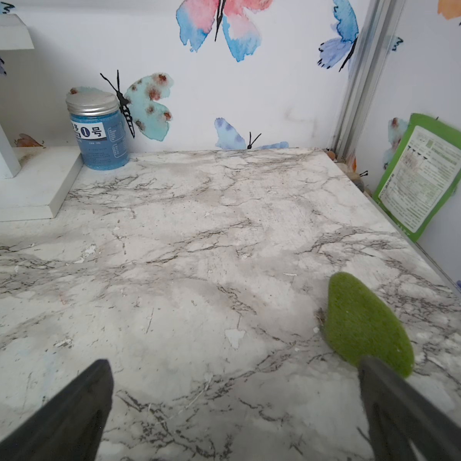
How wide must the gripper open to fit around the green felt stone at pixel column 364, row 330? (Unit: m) 0.047 m
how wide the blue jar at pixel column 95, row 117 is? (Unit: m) 0.063 m
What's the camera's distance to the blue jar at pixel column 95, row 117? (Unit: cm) 32.9 cm
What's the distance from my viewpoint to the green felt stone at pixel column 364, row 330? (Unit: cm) 17.9 cm
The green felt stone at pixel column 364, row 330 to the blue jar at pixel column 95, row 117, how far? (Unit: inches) 14.3 in
